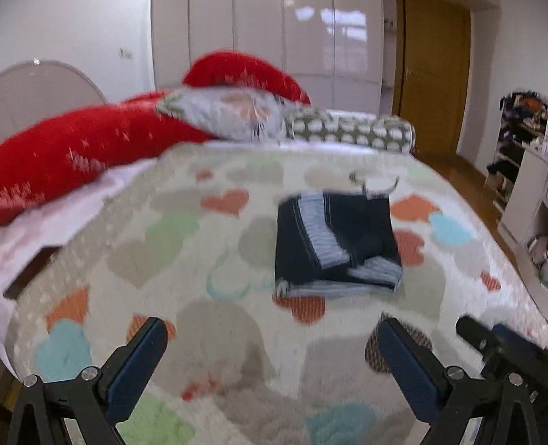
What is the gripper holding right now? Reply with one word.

Nothing

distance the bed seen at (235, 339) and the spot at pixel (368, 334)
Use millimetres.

Around 136 millimeters

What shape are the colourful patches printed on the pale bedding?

They are heart-shaped.

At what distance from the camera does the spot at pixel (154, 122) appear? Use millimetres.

Around 670 millimeters

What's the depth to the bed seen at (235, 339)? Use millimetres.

Around 223 millimeters

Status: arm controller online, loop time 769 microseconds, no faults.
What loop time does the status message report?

The reported loop time is 769 microseconds.

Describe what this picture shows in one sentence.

A dark folded piece of fabric lies on a bed with patterned bedding, pillows and a red blanket, with two black gripper fingers in the foreground.

